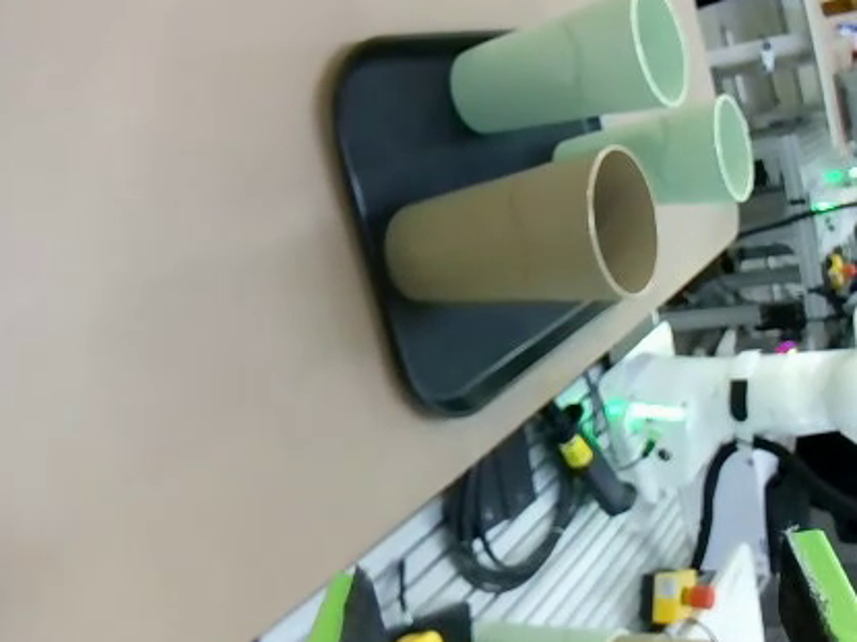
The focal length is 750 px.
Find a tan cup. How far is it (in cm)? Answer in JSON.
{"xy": [558, 230], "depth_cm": 39.2}
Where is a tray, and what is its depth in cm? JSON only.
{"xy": [407, 149], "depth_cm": 50.3}
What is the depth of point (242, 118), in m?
0.390
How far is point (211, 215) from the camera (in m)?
0.370
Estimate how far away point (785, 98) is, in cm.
343.2
